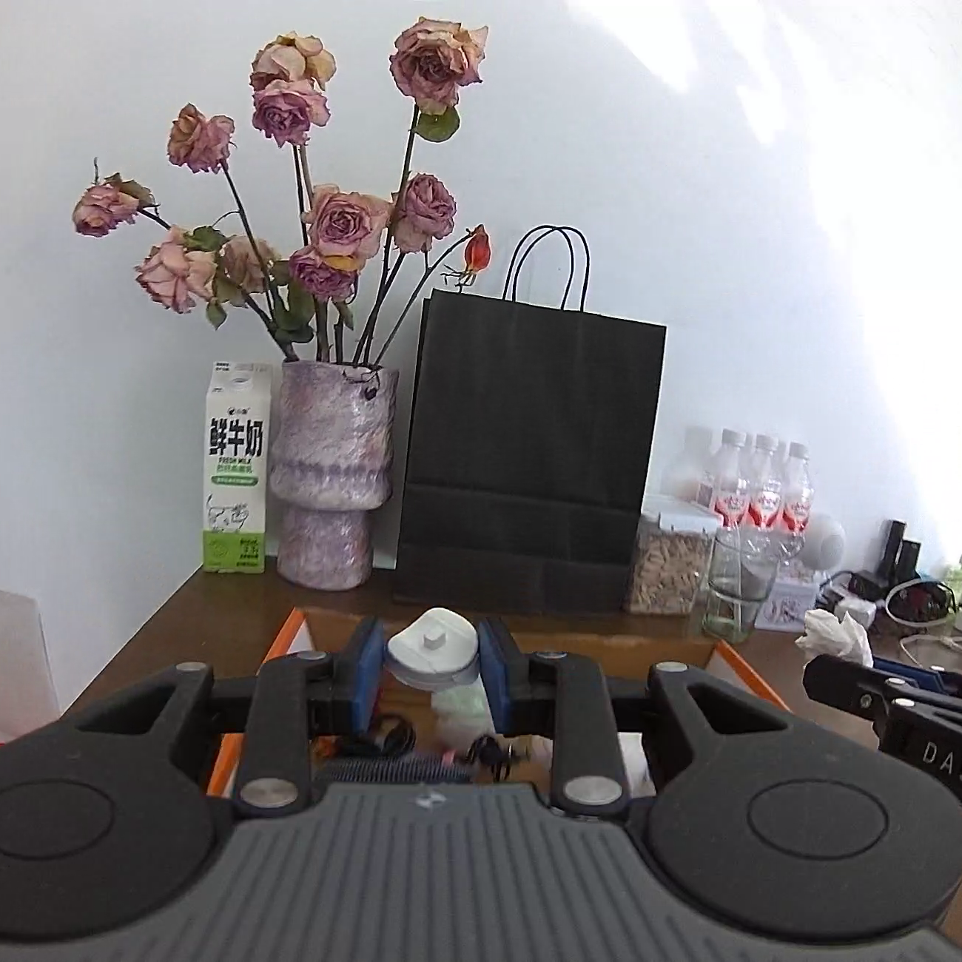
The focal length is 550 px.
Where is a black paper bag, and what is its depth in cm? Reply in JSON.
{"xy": [530, 459], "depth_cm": 56.4}
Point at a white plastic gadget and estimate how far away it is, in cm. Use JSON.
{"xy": [434, 650], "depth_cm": 14.4}
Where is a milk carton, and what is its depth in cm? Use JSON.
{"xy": [236, 471], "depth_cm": 57.2}
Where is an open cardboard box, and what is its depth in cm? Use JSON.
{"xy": [667, 649], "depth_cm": 38.8}
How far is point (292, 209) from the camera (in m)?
0.60
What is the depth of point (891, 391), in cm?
65.3
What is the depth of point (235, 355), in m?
0.64
